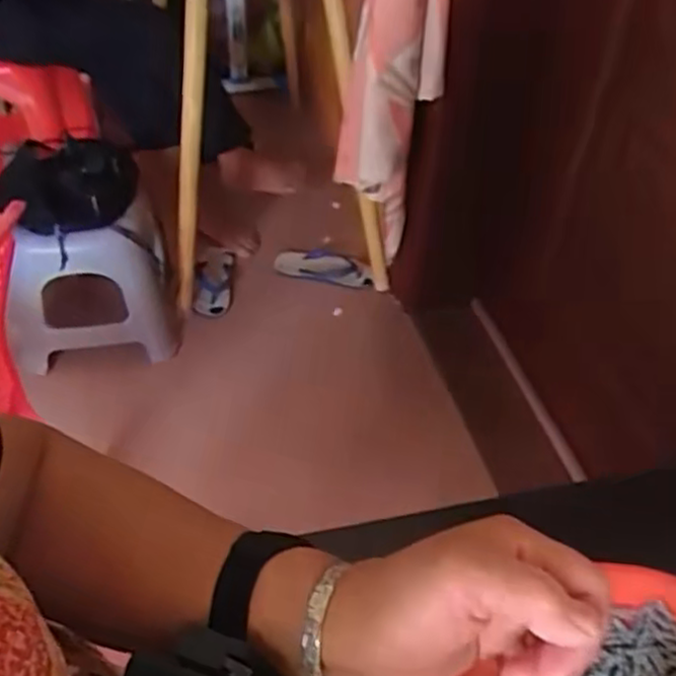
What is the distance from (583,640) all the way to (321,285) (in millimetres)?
1447

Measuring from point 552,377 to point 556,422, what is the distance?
10.2cm

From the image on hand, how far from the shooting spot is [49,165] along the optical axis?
137.4cm

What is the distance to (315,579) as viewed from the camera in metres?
0.301

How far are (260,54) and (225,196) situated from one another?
79.3 centimetres

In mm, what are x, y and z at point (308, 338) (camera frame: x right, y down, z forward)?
(-68, 0, 1673)

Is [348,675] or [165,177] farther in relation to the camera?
[165,177]

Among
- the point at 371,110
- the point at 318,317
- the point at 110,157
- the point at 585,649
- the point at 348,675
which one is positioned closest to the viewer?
the point at 585,649

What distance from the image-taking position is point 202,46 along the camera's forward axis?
53.86 inches

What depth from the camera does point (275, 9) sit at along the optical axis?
6.920 ft

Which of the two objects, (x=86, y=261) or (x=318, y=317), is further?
(x=318, y=317)

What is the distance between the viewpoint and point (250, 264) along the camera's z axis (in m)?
1.728

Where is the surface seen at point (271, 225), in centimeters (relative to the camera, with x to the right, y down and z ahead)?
(-16.4, -27.6, 177.5)

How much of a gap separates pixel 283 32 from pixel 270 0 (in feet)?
0.308

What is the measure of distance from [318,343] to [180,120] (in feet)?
1.859

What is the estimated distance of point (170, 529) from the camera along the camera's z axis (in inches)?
13.85

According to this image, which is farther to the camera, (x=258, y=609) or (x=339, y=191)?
(x=339, y=191)

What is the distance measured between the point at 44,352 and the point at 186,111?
0.540 m

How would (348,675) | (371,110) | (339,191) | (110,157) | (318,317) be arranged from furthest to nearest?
1. (339,191)
2. (318,317)
3. (110,157)
4. (371,110)
5. (348,675)

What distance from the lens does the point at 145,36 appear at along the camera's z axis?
4.793 feet

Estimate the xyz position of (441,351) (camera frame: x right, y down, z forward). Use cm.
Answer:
(23.7, 3.1, 164.7)

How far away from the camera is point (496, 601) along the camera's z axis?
25.9 centimetres

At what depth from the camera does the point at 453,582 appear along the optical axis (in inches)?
10.38
